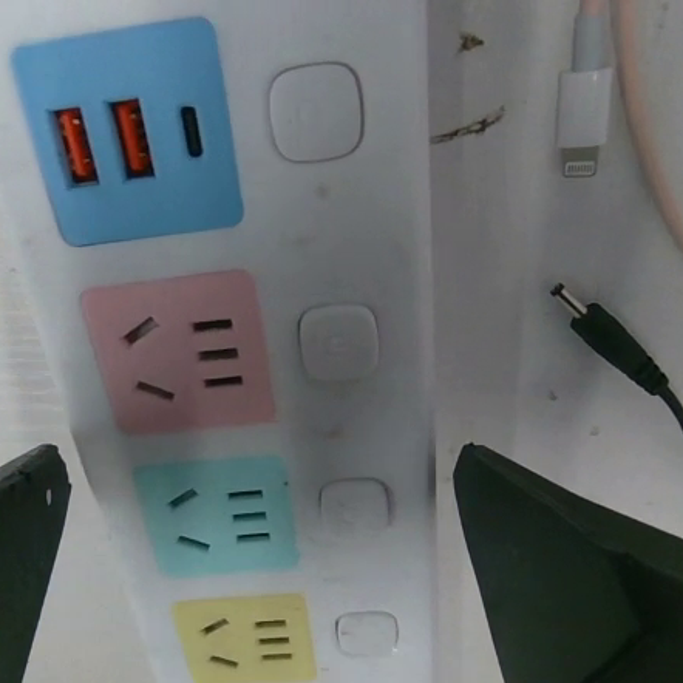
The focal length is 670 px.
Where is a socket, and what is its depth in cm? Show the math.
Location: (246, 637)
Endpoints: (183, 646), (311, 637)
Apparent span = sqrt((311 - 183)^2 + (646 - 637)^2) = 128 px
Physical span ≈ 3.2 cm
Depth = focal length * physical span / apparent span = 670 * 3.2 / 128 = 16.8 cm
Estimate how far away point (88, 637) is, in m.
0.213
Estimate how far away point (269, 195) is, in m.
0.112
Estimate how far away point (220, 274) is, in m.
0.118
